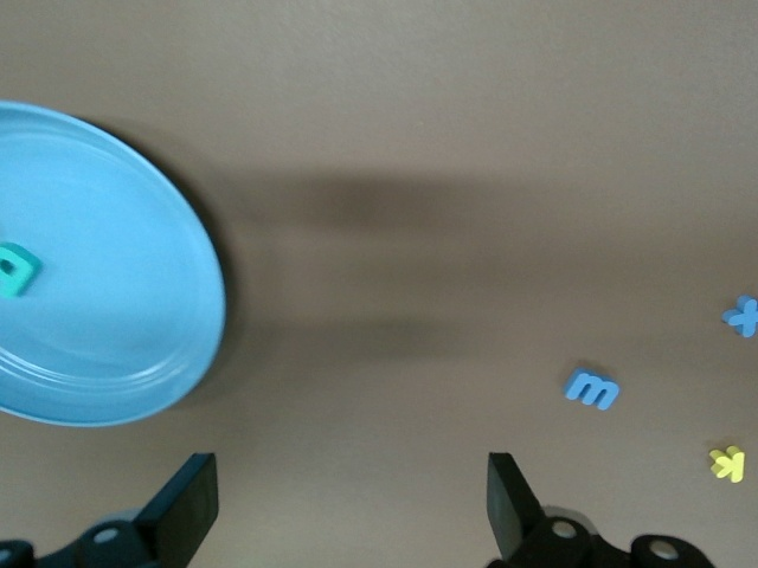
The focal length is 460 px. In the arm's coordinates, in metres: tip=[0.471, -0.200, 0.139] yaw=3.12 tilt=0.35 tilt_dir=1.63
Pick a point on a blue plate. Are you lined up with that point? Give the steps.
Blue plate: pixel (111, 334)
Spot straight below the gripper: (359, 290)
Gap right in the image ≈ -0.162 m
Gap up in the image ≈ -0.022 m
Image right, in the arm's axes = (cos(yaw), sin(yaw)) = (cos(3.12), sin(3.12)) = (-1.000, 0.022)
Image up, in the arm's axes = (-sin(yaw), cos(yaw)) = (-0.022, -1.000)
Move = gap right × image right + gap up × image up = -0.162 × (-1.000, 0.022) + (-0.022) × (-0.022, -1.000) = (0.162, 0.018) m
New position = tip + move = (0.471, -0.200) + (0.162, 0.018) = (0.633, -0.182) m
Distance to move = √(0.162² + 0.018²) = 0.163 m
Lined up (within 0.02 m)? 0.163 ≥ 0.02, so no
